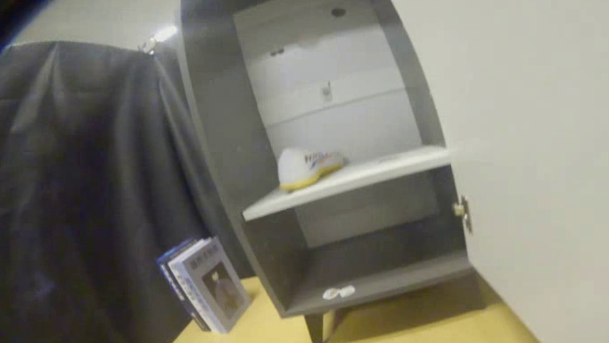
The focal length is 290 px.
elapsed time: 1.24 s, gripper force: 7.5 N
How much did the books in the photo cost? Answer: I can't tell the price of the books from a photo.
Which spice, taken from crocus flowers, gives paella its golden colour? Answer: Saffron
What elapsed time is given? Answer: 1.24 s
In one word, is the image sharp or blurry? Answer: Blurry
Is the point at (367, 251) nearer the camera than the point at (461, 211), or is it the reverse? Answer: the point at (461, 211)
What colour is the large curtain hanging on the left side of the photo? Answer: Black or very dark grey
